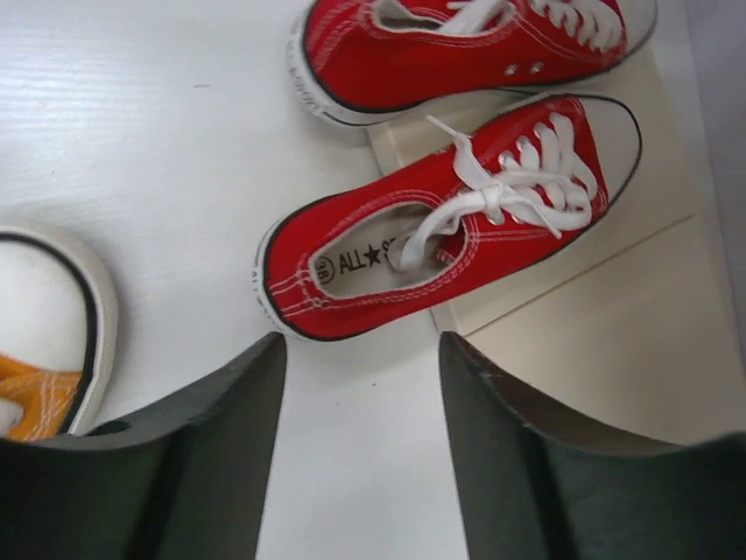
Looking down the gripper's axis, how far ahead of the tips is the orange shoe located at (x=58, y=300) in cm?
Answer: 2.8 cm
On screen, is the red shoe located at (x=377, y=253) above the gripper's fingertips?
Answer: Yes
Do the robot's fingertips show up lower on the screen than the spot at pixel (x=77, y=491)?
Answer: No
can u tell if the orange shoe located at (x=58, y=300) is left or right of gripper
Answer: Left
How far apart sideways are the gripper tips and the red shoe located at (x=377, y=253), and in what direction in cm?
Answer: 0.6 cm right
